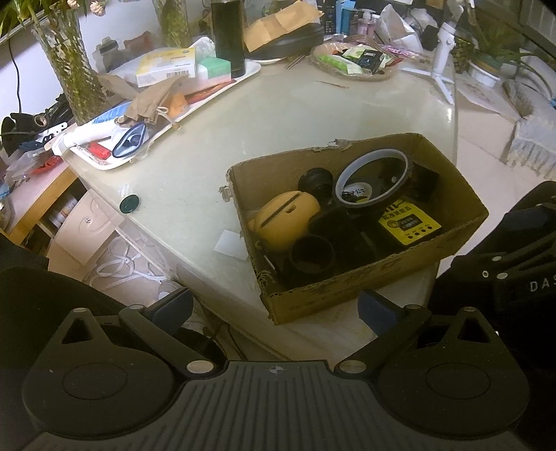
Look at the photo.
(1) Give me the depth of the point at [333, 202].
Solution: 25.4 cm.
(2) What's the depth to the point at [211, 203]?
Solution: 31.0 cm.
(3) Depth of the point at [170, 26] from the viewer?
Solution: 41.2 cm.
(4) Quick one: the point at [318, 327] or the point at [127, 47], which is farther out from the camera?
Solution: The point at [127, 47].
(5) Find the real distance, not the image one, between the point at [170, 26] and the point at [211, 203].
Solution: 47.4 cm.
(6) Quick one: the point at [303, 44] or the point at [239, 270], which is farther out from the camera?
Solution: The point at [303, 44].
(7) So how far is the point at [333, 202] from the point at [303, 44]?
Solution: 52.2 cm.
